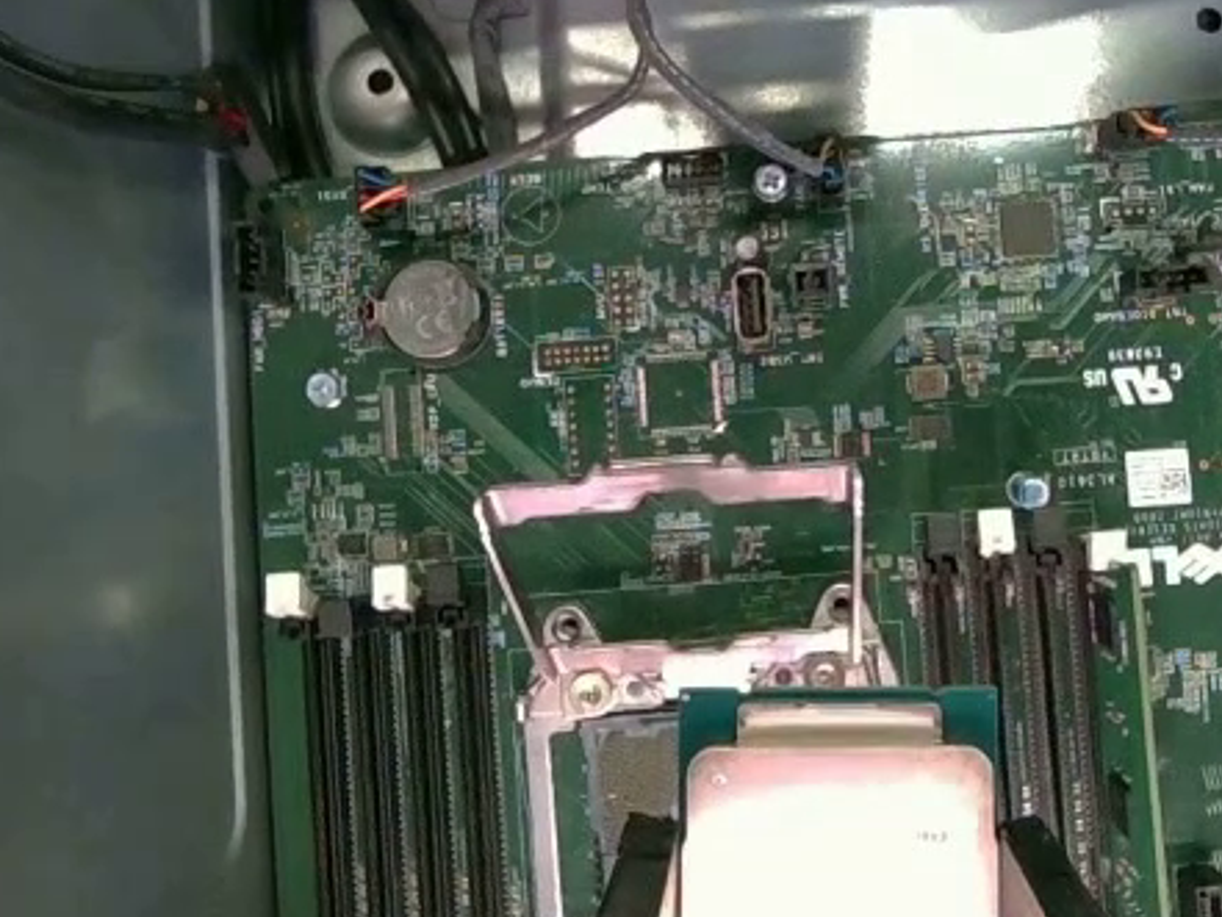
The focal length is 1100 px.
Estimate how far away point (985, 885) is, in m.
0.133
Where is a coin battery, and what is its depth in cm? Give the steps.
Location: (433, 308)
Opposite edges: (405, 268), (465, 358)
Apparent span = √((465 − 405)² + (358 − 268)²) = 108 px
Actual span ≈ 2.2 cm
Distance from the camera = focal length × actual span ÷ apparent span = 1100 × 2.2 ÷ 108 = 22.4 cm
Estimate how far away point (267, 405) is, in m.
0.225
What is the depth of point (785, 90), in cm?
24.2
